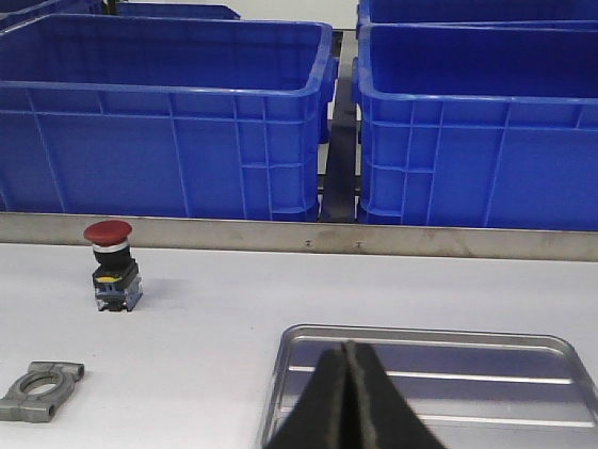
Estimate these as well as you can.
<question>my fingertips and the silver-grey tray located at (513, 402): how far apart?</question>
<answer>It measures 30.3cm.</answer>
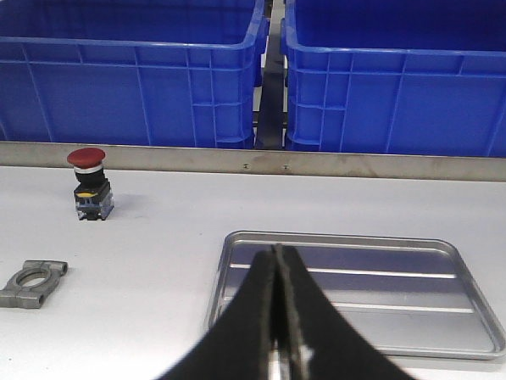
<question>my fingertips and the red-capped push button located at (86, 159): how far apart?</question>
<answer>It measures 39.5cm.</answer>
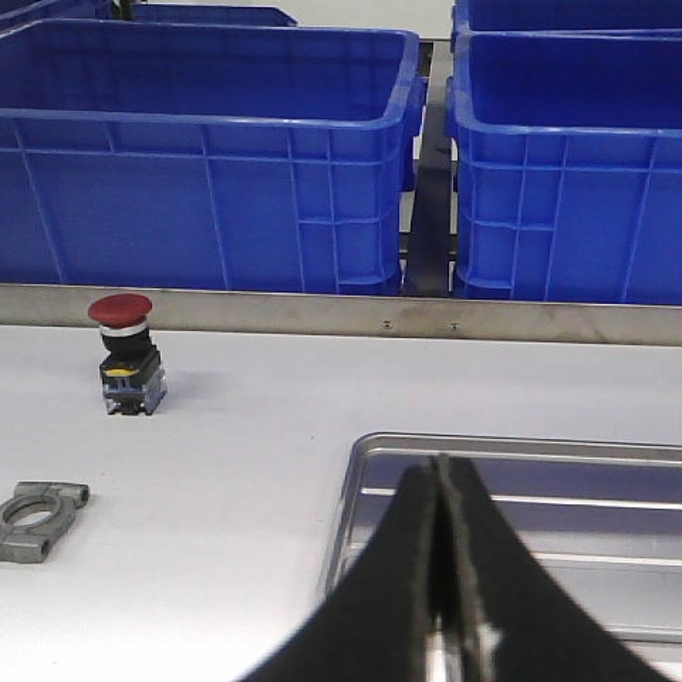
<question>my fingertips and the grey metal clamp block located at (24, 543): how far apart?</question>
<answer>It measures 32.2cm.</answer>
